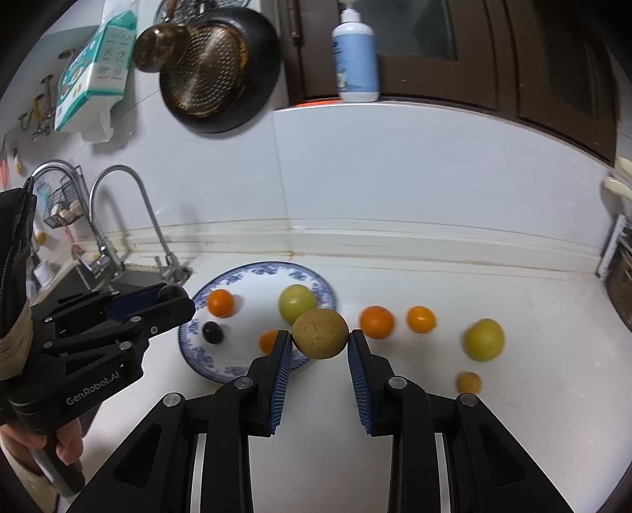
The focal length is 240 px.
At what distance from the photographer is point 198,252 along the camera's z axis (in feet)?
1.535

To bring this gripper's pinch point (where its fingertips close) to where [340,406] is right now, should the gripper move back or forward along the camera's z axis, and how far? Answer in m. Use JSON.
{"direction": "forward", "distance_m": 0.074}

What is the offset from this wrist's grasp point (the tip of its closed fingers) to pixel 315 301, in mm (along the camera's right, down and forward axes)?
(-6, 0, 154)

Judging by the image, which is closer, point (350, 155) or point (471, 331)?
point (471, 331)

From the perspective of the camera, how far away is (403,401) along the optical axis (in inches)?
2.49

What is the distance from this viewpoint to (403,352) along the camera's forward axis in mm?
245

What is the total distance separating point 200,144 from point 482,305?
0.504m

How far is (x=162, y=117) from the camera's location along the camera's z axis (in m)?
0.306

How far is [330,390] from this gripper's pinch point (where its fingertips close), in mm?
121

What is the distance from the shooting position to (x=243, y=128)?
31.2 cm

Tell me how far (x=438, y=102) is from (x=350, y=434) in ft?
1.472

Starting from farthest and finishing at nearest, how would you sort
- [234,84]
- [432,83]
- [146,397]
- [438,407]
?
[432,83] > [234,84] > [146,397] > [438,407]

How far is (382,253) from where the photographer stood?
384 mm

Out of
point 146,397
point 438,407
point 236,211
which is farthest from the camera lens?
point 236,211

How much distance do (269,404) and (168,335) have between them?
300mm

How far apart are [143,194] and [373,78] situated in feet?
1.277

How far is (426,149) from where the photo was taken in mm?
282

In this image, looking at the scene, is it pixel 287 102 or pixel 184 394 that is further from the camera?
pixel 287 102

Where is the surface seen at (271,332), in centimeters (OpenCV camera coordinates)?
(-5.2, 6.8, 25.4)

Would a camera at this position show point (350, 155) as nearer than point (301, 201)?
Yes

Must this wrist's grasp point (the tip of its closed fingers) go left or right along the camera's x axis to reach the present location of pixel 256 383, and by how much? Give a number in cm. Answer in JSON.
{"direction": "left", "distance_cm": 2.3}

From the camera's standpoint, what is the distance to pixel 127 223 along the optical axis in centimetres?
49.2

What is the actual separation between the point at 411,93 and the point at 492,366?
393mm

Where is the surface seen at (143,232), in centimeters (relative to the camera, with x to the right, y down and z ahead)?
(-44.1, -9.6, 49.2)

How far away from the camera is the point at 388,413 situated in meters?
0.064

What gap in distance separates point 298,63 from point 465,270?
431mm

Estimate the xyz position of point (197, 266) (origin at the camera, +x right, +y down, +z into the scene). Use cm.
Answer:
(-23.4, -0.7, 42.8)
